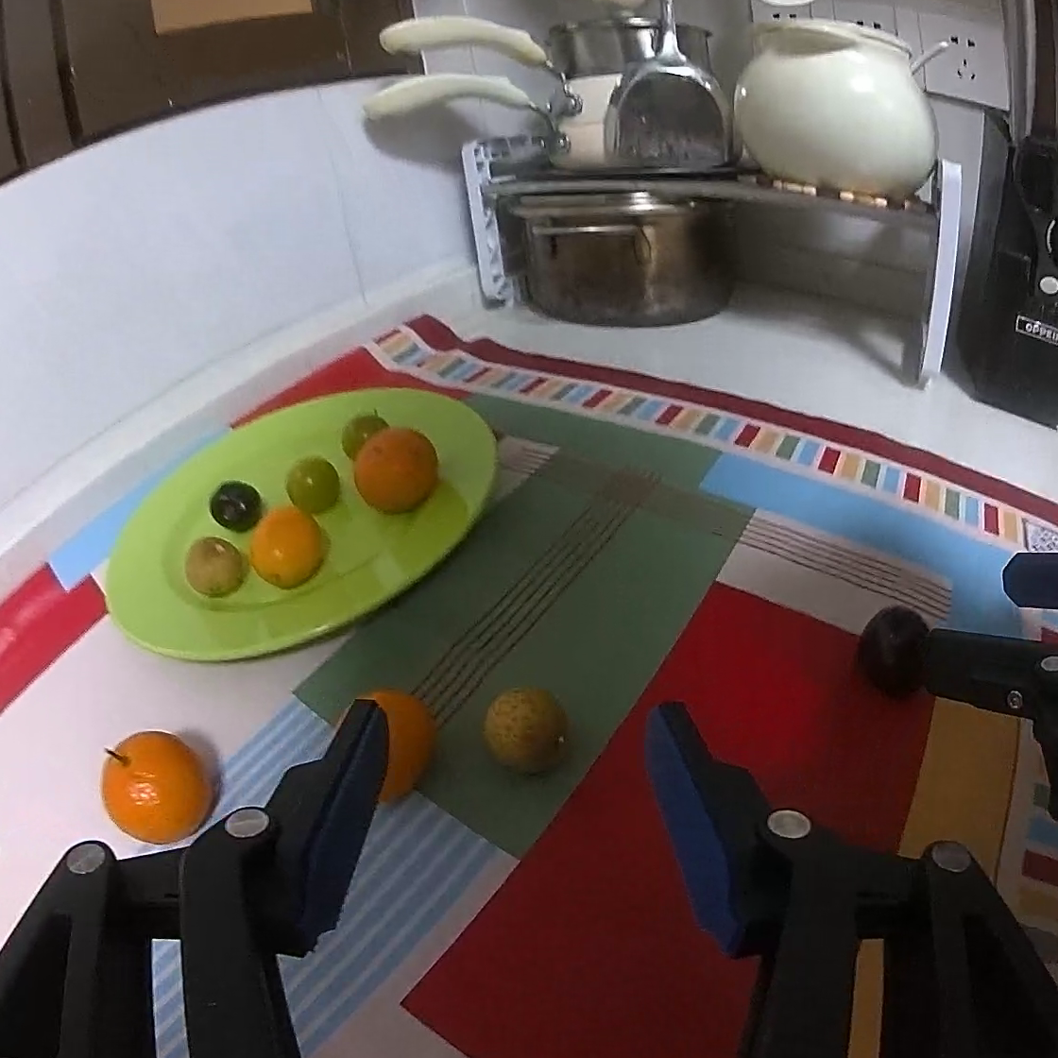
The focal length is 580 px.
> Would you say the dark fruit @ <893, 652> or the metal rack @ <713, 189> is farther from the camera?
The metal rack.
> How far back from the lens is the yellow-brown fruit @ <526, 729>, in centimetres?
I'd say 15.8 cm.
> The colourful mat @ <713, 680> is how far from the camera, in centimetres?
Depth: 18.7 cm.
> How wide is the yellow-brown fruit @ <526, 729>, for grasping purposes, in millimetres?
That'd be about 24 mm.
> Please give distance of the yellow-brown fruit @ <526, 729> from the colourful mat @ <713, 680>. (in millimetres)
My estimate is 71 mm.
